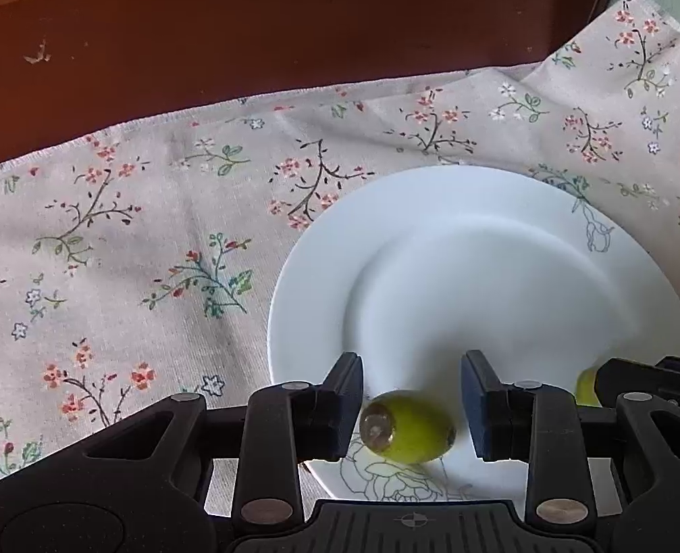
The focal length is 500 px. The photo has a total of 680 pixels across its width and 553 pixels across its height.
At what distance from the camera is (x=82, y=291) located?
0.713 ft

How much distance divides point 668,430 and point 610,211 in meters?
0.228

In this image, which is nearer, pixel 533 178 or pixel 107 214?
pixel 107 214

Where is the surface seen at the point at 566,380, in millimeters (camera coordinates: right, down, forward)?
(101, 48, 208)

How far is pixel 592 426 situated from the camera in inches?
3.44

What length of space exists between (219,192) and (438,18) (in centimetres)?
17.2

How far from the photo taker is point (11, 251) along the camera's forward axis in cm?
22.5

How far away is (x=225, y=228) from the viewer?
0.246 m

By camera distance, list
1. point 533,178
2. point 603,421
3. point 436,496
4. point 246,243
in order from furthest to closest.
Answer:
point 533,178 > point 246,243 > point 436,496 > point 603,421

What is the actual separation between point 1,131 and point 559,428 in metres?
0.302

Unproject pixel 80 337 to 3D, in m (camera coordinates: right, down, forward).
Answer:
(-0.119, 0.029, 0.206)

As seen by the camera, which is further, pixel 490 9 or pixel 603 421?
pixel 490 9

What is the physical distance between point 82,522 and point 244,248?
0.189 meters

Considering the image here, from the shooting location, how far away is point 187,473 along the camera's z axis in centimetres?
8.0

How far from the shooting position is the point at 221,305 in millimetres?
222

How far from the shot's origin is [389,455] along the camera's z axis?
17.0 centimetres

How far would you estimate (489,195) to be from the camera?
0.260 metres

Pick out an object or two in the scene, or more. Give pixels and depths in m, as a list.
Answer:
- floral cloth (77, 249): 0.229 m
- white plate (307, 317): 0.209 m
